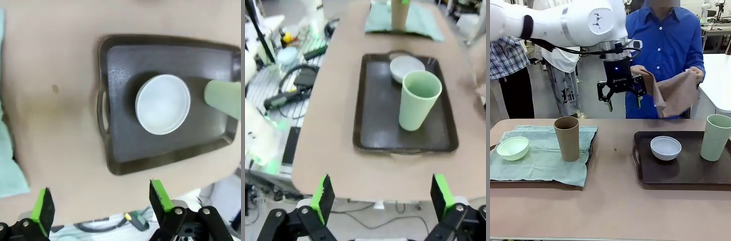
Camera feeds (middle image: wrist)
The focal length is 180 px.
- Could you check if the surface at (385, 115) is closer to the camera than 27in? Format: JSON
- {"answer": true}
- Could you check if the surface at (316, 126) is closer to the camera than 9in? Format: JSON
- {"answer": false}
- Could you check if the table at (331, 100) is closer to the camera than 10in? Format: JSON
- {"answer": false}
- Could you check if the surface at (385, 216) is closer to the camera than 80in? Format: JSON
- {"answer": true}
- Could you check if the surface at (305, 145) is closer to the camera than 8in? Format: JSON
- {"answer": false}
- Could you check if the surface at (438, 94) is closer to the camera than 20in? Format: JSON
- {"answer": true}
